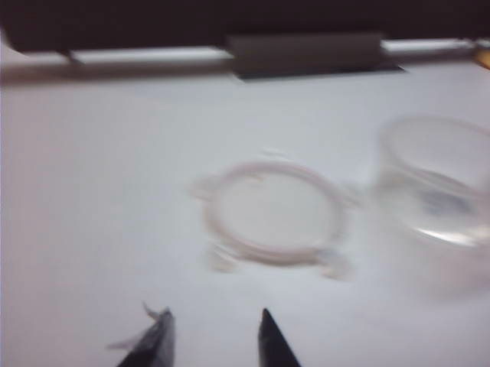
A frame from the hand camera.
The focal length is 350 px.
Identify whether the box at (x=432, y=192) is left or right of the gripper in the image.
right
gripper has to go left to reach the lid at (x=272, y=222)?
no
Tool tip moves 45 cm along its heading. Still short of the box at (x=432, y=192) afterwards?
no
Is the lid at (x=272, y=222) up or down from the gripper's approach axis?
down
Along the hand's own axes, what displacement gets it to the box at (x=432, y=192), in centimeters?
right: 23.0; down: 13.8; forward: 30.9
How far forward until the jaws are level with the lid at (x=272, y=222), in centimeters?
24.2
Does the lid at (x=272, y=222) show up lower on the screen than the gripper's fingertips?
no
